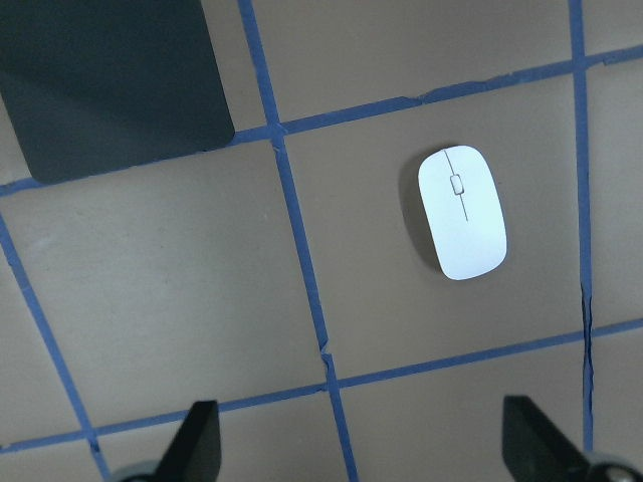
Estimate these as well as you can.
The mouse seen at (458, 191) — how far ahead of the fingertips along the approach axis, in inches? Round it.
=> about 8 inches
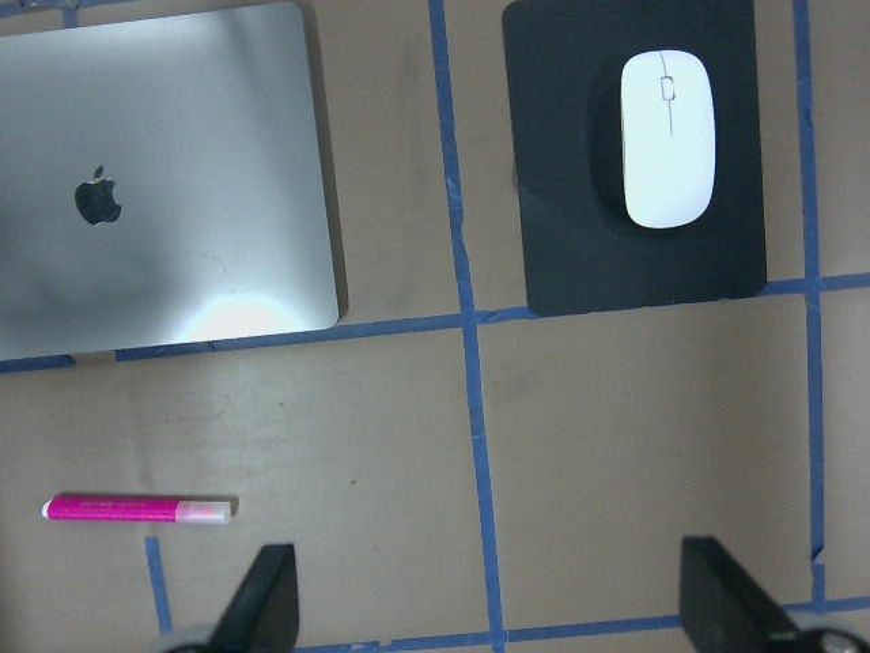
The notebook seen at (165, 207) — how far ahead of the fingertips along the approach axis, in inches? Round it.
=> about 11 inches
